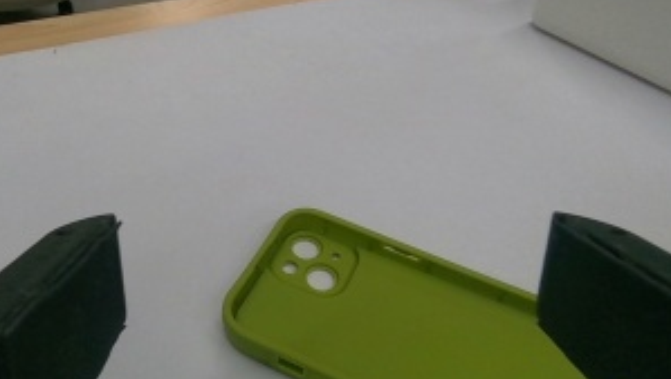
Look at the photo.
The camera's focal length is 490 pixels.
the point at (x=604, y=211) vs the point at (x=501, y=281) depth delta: 0.050m
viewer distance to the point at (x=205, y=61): 0.348m
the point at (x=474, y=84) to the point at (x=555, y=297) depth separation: 0.281m
